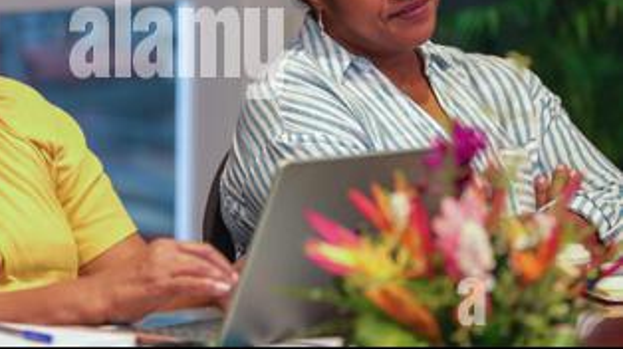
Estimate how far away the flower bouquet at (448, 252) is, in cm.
281.1
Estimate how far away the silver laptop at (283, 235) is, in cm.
306.1
